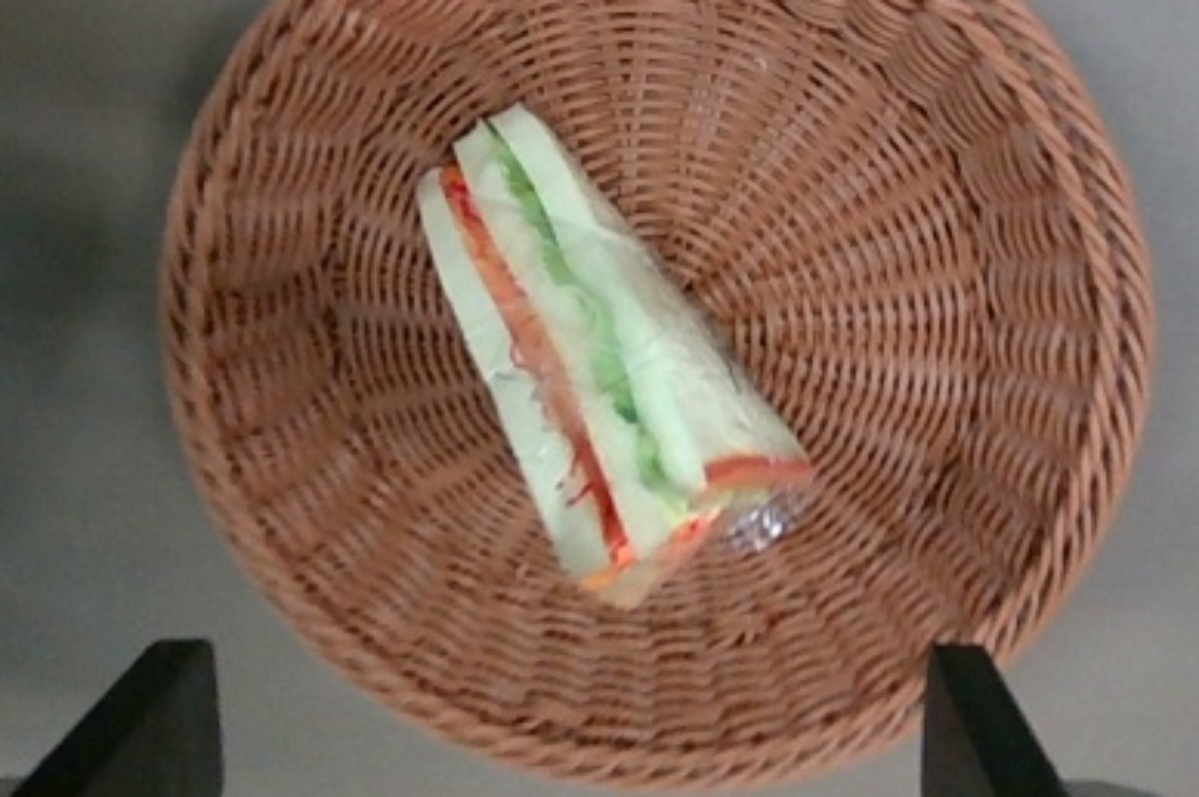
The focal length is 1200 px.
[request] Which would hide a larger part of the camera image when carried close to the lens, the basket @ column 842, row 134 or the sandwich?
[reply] the basket
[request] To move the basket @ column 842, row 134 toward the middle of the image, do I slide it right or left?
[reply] left
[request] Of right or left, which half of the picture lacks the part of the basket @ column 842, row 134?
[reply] left
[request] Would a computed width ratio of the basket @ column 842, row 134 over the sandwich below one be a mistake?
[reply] yes
